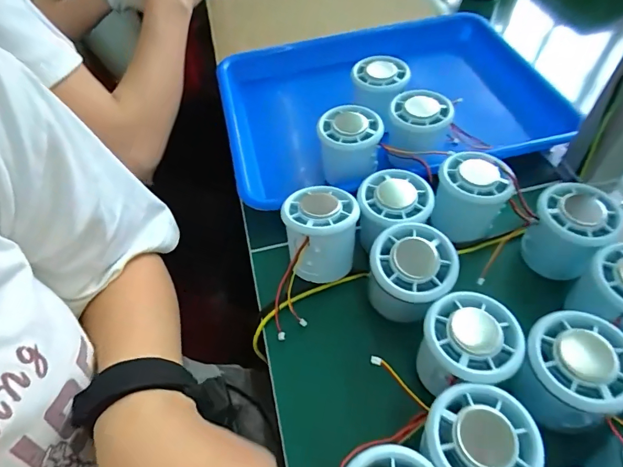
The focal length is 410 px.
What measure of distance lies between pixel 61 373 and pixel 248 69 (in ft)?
1.266

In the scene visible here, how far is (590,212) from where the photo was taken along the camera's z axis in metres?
0.291

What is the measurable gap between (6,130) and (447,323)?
26.3 cm

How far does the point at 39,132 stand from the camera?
237 mm

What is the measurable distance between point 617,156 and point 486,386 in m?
0.251

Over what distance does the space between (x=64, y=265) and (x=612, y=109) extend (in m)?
0.411

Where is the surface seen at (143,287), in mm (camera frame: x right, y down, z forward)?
(-132, 42, 330)

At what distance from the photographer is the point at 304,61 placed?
50.0 centimetres

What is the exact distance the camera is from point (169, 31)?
18.05 inches

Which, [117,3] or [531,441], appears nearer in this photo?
[531,441]

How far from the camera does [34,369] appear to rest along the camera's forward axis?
215 millimetres

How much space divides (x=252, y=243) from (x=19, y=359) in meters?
0.184

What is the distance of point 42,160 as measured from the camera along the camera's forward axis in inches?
9.29

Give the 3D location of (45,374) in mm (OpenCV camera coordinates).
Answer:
(-138, 73, 219)

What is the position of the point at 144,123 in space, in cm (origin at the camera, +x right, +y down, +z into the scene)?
(-16.4, -10.9, 41.3)

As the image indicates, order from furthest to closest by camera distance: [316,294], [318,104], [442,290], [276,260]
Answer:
1. [318,104]
2. [276,260]
3. [316,294]
4. [442,290]

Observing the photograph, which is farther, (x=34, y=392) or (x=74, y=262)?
(x=74, y=262)

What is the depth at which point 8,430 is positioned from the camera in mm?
198

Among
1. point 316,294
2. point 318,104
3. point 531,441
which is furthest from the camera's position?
point 318,104

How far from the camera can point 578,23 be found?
1.131 m

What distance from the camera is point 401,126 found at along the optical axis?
0.355 metres

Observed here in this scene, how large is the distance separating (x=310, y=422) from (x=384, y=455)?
0.375 feet

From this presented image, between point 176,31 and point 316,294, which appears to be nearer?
point 316,294
